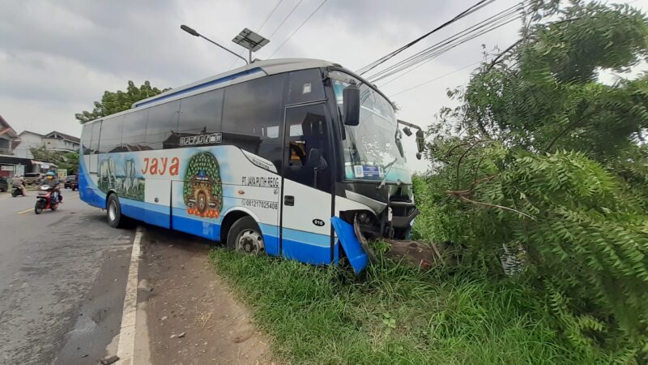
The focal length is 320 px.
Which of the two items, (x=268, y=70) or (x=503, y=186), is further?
(x=268, y=70)

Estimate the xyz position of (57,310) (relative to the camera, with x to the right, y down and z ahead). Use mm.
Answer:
(-3174, 1522, 3818)

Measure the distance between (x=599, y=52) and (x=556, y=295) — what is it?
225 centimetres

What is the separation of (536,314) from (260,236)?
3.47 meters

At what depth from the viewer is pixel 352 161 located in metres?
3.86

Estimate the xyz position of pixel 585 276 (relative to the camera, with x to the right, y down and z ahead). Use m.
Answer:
(1.85, 0.66, 2.27)

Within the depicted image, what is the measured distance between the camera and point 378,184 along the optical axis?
401cm

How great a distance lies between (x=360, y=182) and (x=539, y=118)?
6.32 ft

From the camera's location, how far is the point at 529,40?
3.18 meters

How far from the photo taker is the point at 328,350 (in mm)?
2705

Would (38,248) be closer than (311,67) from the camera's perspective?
No

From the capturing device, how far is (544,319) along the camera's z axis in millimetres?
2594

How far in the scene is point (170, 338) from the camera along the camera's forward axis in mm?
3277

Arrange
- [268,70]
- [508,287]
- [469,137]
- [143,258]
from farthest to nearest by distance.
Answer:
[143,258] > [268,70] > [469,137] > [508,287]

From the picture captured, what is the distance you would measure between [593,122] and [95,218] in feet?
41.1

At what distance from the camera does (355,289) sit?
366 cm

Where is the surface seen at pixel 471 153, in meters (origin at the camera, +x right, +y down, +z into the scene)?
(1.43, -0.28, 3.11)

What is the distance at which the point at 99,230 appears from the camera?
837cm

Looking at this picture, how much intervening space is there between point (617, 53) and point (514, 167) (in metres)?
1.54

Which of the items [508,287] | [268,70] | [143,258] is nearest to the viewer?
[508,287]

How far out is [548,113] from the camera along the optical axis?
3.09 m

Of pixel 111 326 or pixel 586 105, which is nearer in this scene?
pixel 586 105

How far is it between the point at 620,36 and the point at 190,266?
6.23 m
